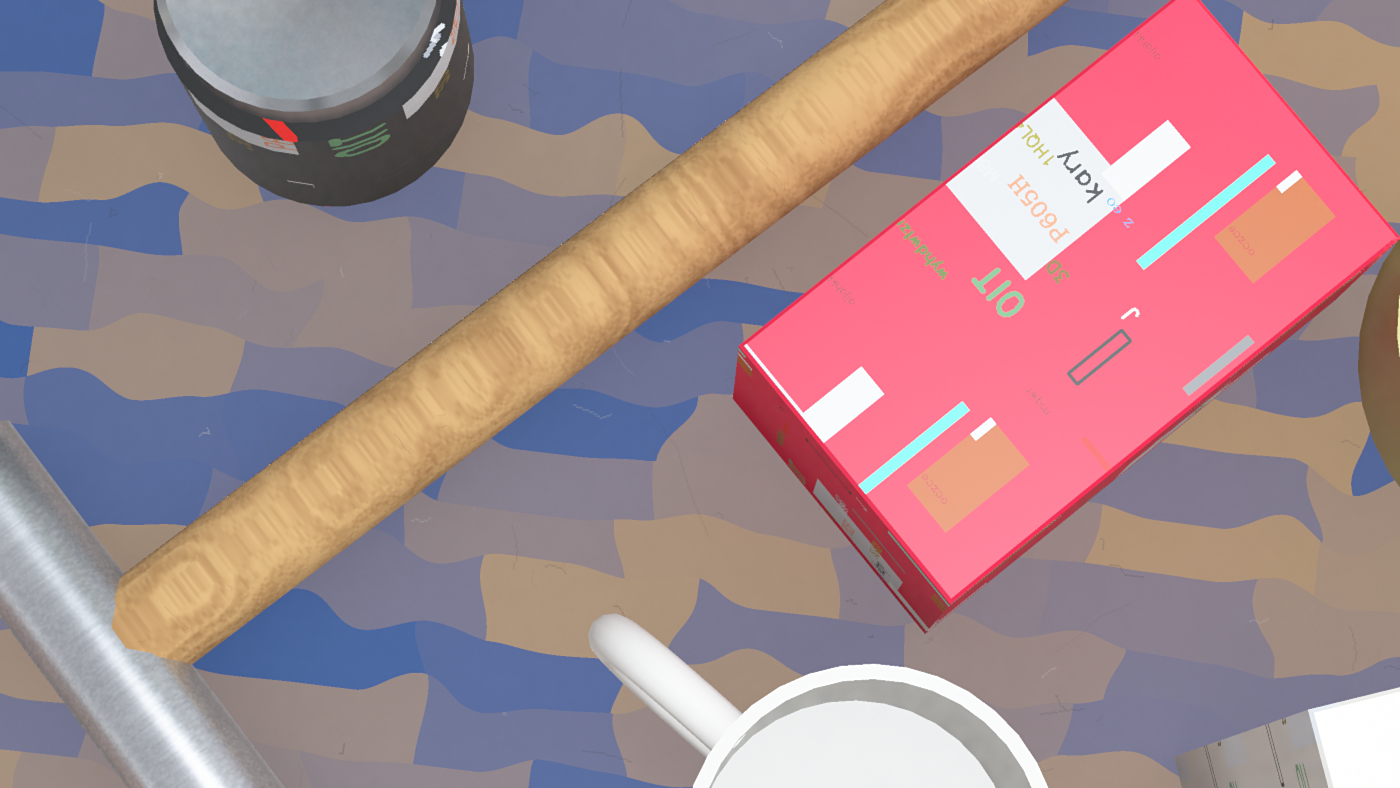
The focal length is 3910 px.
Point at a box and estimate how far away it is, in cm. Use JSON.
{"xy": [1056, 309], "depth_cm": 79.4}
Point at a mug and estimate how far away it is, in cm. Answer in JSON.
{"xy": [823, 724], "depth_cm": 85.9}
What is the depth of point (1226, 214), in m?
0.797
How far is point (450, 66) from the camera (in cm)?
82.1
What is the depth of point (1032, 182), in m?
0.797
